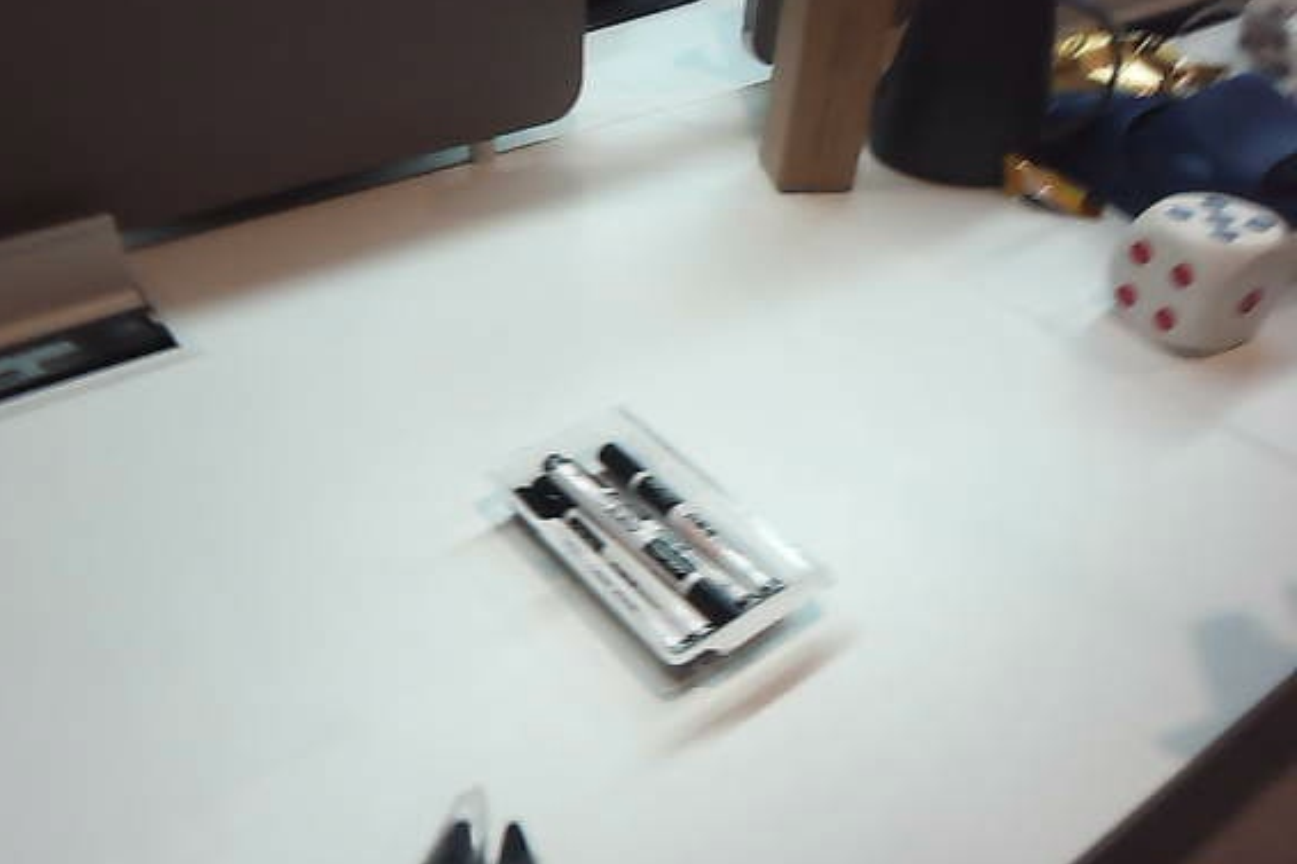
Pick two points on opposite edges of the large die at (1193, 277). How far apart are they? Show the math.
Actual size ≈ 10.9 cm
Edge pixels: (1154, 341), (1242, 201)
Size in pixels = √((1242 - 1154)² + (341 - 201)²) = 165 px
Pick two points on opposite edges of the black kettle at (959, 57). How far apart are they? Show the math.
Actual size ≈ 13.3 cm
Edge pixels: (907, 28), (1046, 106)
Size in pixels = √((1046 - 907)² + (106 - 28)²) = 159 px
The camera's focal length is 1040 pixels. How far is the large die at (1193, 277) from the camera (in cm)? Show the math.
Depth = focal length · actual size / size in pixels = 1040 · 10.9 / 165 = 68.7 cm
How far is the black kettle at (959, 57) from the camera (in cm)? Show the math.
Depth = focal length · actual size / size in pixels = 1040 · 13.3 / 159 = 87.0 cm
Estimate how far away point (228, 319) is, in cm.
72.2
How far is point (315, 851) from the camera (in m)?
0.43
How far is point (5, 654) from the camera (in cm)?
50.4
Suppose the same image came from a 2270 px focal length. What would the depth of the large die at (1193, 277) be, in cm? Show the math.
Depth = focal length · actual size / size in pixels = 2270 · 10.9 / 165 = 150.0 cm
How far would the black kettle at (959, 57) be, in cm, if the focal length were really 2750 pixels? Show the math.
Depth = focal length · actual size / size in pixels = 2750 · 13.3 / 159 = 230.0 cm
